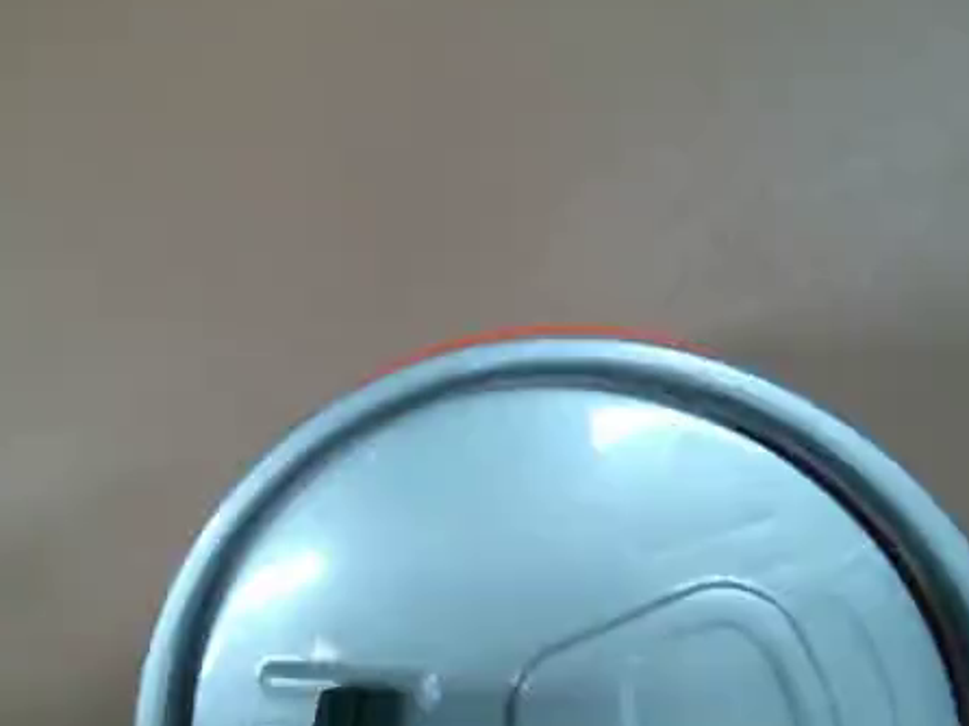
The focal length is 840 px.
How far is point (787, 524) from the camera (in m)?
0.15
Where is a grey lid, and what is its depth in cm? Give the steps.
Location: (644, 627)
Opposite edges: (200, 541), (953, 687)
Size in pixels = sqrt((953 - 200)**2 + (687 - 541)**2) = 767 px
Real size ~ 14.1 cm
Distance from the camera = focal length * real size / size in pixels = 840 * 14.1 / 767 = 15.4 cm
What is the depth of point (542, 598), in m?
0.16
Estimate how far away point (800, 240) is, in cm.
34.2
